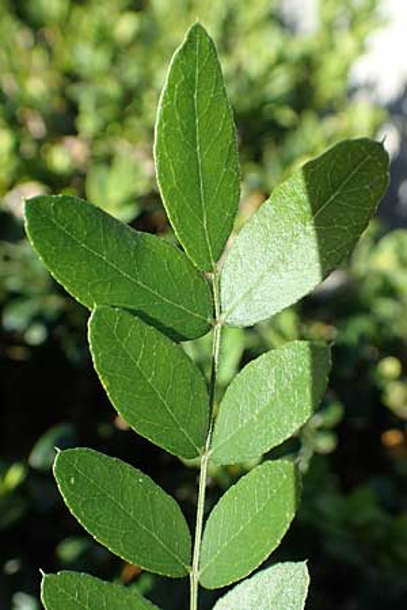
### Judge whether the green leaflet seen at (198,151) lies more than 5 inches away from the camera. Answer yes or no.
Yes

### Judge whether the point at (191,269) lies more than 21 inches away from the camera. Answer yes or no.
No

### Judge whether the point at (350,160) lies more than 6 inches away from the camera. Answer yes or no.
Yes

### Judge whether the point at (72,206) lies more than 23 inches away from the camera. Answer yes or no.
No

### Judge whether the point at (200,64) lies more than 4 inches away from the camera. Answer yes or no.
Yes

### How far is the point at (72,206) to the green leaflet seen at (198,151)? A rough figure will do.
0.02 metres

